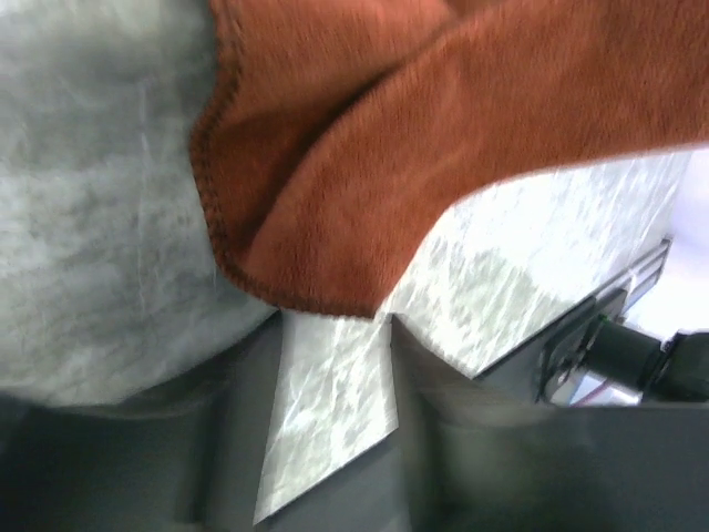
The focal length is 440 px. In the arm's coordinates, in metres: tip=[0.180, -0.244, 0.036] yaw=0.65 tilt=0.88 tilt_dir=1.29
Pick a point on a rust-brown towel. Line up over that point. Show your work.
Rust-brown towel: pixel (358, 115)
Spot straight below the gripper: (317, 310)
Gap right in the image ≈ 0.020 m
Gap up in the image ≈ 0.065 m
Image right, in the arm's axes = (cos(yaw), sin(yaw)) = (cos(0.65), sin(0.65)) = (0.796, 0.605)
Image up, in the arm's axes = (-sin(yaw), cos(yaw)) = (-0.605, 0.796)
Move = gap right × image right + gap up × image up = 0.020 × (0.796, 0.605) + 0.065 × (-0.605, 0.796) = (-0.023, 0.064) m
Goal = tip + move = (0.180, -0.244) + (-0.023, 0.064) = (0.157, -0.180) m
Distance to move = √((-0.023)² + 0.064²) = 0.068 m
Lined up before the move (within 0.02 m)? 0.068 ≥ 0.02, so no
